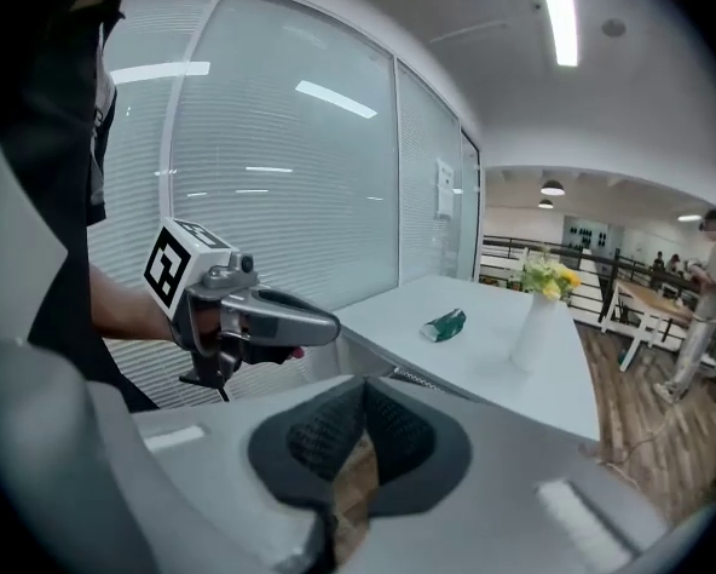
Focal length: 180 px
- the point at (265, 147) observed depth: 536 mm.
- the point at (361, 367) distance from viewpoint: 1134 mm.
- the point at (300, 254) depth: 734 mm.
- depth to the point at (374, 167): 878 mm.
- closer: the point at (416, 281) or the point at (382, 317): The point at (382, 317).
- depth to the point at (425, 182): 1198 mm.
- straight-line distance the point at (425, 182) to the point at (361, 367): 1399 mm.
